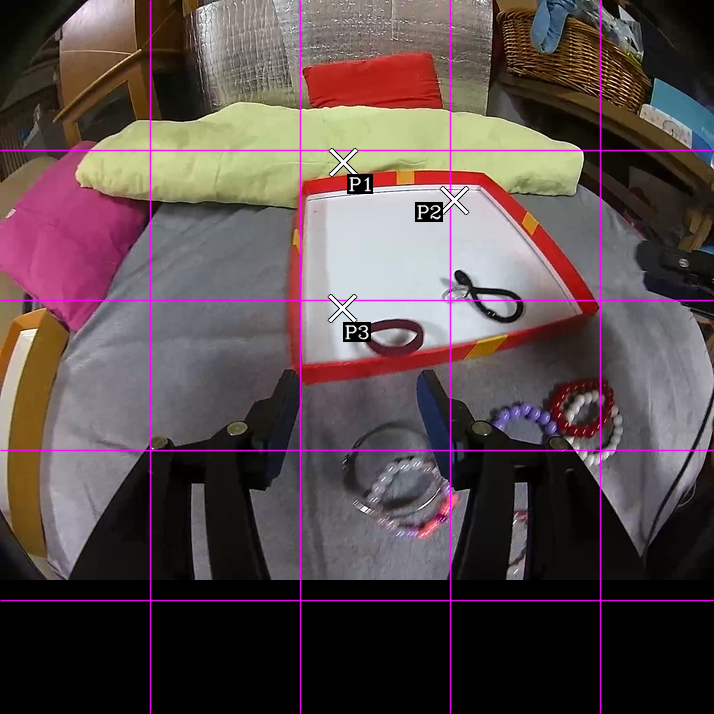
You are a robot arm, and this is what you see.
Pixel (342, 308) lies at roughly 22.9 cm from the camera.
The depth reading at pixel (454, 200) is 33.0 cm.
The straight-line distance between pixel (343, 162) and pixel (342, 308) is 21.4 cm.
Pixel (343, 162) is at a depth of 32.4 cm.
